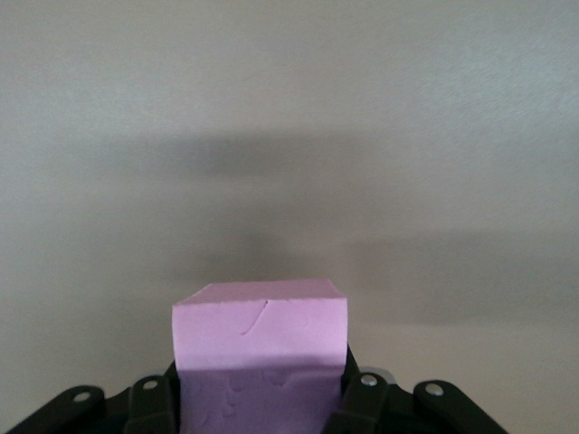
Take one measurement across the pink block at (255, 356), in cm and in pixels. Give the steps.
True span ≈ 5.7 cm
Edge pixels: (175, 356), (345, 356)
Span in pixels = 345 - 175 = 170 px
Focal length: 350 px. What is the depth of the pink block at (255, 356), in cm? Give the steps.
Depth = focal length × true span / span in pixels = 350 × 5.7 / 170 = 11.7 cm
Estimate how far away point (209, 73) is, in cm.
25.4
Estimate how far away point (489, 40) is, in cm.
21.3
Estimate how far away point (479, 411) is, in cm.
9.5
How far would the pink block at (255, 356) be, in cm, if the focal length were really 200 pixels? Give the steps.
Depth = focal length × true span / span in pixels = 200 × 5.7 / 170 = 6.7 cm
